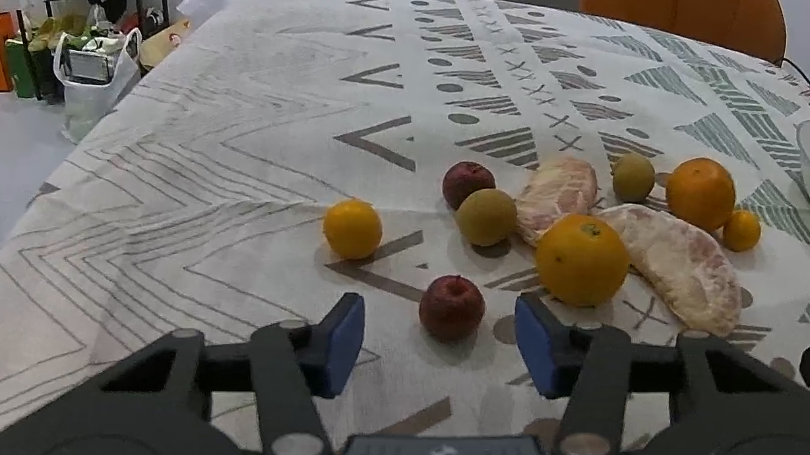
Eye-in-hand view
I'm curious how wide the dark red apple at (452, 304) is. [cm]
2.4
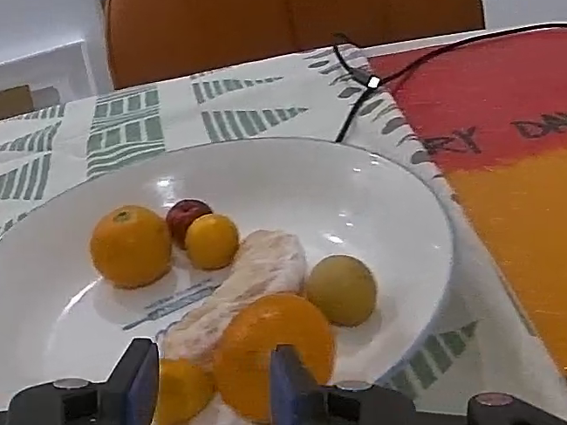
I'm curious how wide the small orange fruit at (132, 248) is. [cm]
3.8
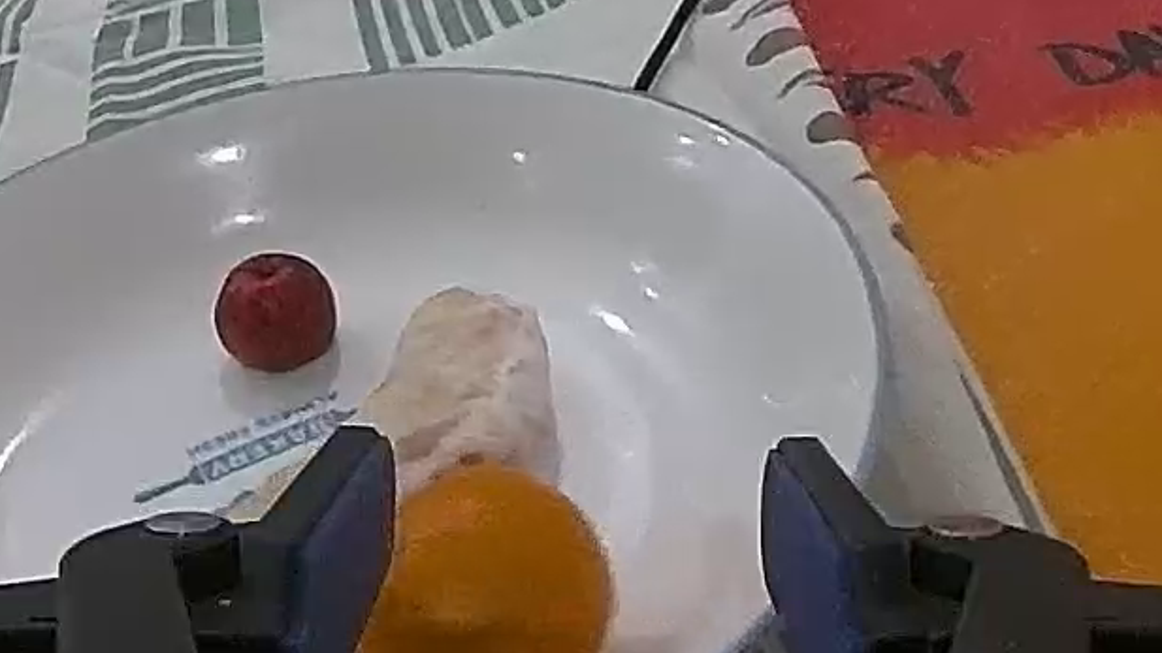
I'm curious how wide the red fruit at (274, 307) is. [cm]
2.5
